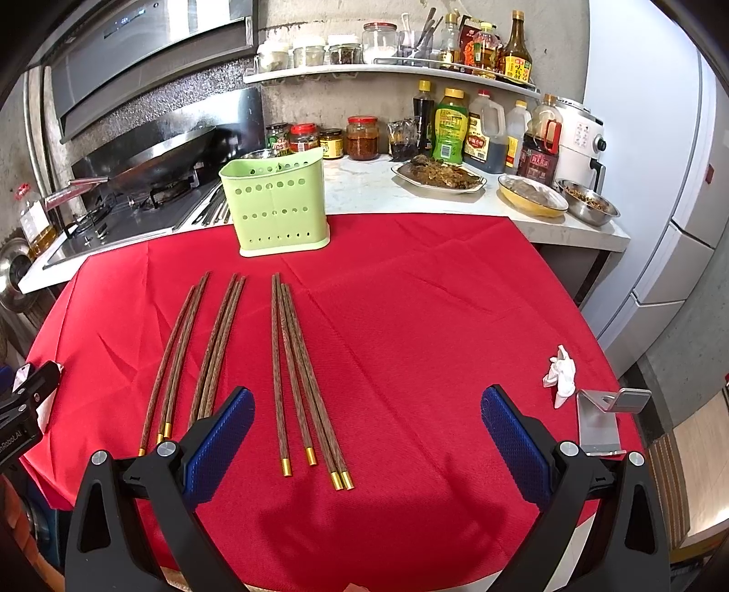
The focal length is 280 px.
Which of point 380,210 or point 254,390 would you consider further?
point 380,210

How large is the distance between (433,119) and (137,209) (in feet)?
2.984

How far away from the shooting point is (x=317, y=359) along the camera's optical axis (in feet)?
0.906

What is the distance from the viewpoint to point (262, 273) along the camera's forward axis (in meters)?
0.369

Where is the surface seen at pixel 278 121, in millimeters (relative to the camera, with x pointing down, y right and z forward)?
(-571, -270, 679)

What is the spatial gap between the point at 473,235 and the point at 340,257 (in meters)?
0.227

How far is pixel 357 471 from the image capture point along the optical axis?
0.202 metres

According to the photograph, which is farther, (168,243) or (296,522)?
(168,243)

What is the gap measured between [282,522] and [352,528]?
5.6 cm

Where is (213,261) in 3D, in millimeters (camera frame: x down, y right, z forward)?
(-77, -242, 390)

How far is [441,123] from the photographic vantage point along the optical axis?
66.7 cm

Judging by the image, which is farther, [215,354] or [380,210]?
[380,210]

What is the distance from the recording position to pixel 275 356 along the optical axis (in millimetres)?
272

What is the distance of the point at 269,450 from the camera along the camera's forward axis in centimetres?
21.0

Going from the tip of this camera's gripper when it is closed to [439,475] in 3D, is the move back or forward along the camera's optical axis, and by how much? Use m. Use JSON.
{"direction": "forward", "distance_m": 0.068}

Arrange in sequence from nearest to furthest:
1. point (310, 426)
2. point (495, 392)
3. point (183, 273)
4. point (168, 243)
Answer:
point (495, 392) < point (310, 426) < point (183, 273) < point (168, 243)

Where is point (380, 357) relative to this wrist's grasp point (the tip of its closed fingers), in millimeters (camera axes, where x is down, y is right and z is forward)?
(11, 11, 150)

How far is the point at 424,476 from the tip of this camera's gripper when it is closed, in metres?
0.129

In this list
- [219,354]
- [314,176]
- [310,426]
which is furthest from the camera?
[314,176]

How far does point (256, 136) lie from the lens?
698mm

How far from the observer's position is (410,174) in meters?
0.570

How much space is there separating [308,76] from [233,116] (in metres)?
0.258

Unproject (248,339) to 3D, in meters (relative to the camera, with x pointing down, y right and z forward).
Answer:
(0.032, -0.132, 0.290)

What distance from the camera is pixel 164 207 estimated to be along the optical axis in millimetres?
550

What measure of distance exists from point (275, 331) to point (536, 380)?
0.947ft

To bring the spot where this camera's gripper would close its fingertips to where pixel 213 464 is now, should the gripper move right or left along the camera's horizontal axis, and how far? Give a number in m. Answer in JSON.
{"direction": "left", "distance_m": 0.050}

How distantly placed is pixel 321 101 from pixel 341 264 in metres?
0.621
